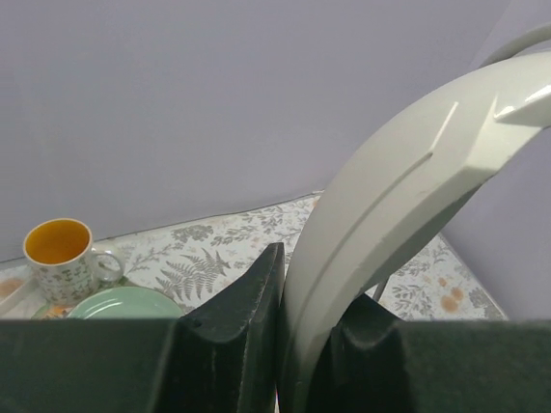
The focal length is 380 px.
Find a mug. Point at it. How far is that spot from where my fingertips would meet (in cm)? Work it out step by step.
Where the fingertips would meet: at (297, 255), depth ~ 14.9 cm
Mug: at (61, 252), depth ~ 59.3 cm
Forward = object depth - fingertip depth = 59.3 - 14.9 = 44.4 cm
Right of the fingertips ~ -37.8 cm
Down from the fingertips ~ 4.9 cm
Distance = sqrt(forward**2 + right**2 + down**2) = sqrt(44.4**2 + (-37.8)**2 + 4.9**2) = 58.5 cm
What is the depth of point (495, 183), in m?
0.83
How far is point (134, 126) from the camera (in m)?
0.58
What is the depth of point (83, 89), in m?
0.50
